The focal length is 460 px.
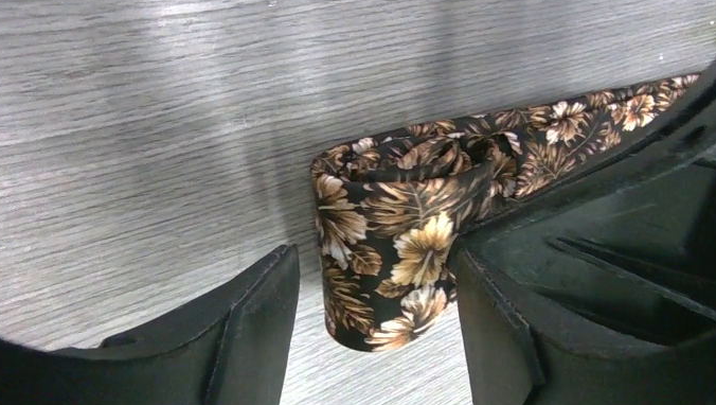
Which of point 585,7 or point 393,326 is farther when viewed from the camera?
point 585,7

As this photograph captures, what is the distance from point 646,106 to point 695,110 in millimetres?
118

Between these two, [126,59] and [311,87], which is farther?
[311,87]

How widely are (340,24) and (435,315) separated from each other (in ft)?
0.326

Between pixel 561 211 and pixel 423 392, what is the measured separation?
148mm

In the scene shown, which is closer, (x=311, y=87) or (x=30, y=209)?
(x=30, y=209)

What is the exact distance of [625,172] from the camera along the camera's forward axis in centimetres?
11.4

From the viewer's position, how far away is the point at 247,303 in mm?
96

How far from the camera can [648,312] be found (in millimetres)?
122

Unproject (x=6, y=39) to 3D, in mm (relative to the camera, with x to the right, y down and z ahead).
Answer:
(-83, -39, 112)

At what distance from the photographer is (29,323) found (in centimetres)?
13.7

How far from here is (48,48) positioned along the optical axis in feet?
0.383

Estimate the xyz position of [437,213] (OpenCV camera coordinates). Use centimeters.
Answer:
(2.4, 0.3, 13.4)

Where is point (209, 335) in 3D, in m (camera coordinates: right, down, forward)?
(-0.025, 0.022, 0.078)

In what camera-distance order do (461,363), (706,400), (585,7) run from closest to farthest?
(706,400)
(585,7)
(461,363)

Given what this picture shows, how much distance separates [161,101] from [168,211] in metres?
0.034

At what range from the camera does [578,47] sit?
19.9cm

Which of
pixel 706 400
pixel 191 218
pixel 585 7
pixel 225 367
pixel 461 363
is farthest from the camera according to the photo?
pixel 461 363

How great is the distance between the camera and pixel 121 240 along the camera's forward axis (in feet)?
0.461

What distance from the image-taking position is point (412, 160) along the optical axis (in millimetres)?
145

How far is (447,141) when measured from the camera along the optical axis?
157 mm

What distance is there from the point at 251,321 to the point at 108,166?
0.069 metres
